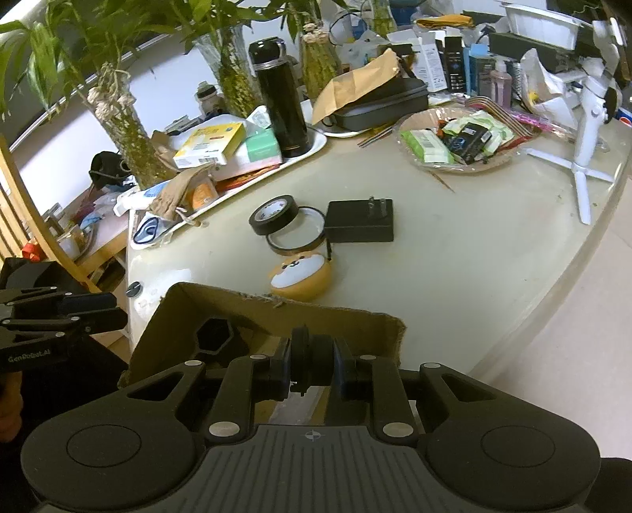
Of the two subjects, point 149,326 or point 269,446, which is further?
point 149,326

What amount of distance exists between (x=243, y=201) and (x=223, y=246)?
0.11m

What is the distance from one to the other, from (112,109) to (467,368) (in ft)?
1.68

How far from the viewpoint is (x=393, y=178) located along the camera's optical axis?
0.44 metres

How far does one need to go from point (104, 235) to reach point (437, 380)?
97.6 centimetres

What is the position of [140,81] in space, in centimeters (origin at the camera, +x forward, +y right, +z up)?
(76.4, -62.8, 70.1)

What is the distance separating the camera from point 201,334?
0.27 m

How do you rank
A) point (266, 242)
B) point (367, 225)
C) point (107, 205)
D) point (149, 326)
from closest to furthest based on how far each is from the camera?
point (149, 326)
point (367, 225)
point (266, 242)
point (107, 205)

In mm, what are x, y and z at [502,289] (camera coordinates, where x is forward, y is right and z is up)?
(279, 209, -16)

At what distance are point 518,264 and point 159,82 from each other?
1170 millimetres

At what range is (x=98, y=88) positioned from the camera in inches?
11.06

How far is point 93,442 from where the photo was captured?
0.04m

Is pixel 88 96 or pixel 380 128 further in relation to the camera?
pixel 380 128

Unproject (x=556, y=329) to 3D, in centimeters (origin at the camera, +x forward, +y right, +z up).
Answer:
(24.1, 26.9, -6.1)

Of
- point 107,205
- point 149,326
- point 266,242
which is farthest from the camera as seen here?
point 107,205

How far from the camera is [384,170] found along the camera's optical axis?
460 millimetres

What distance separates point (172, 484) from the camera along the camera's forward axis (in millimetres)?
38

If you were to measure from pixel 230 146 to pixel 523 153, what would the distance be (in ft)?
1.77

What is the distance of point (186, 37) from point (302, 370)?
646mm

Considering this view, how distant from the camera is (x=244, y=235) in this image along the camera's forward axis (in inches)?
17.17

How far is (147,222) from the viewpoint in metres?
0.43

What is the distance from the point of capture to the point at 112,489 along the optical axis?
0.03 metres

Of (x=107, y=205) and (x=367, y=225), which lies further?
(x=107, y=205)
